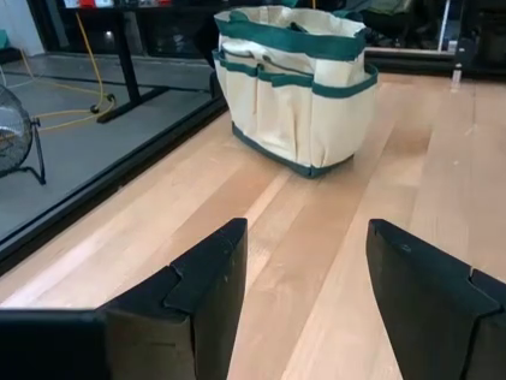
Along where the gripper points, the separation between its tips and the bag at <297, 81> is 0.267 meters.
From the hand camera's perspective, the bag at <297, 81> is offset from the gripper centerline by 0.008 meters up.
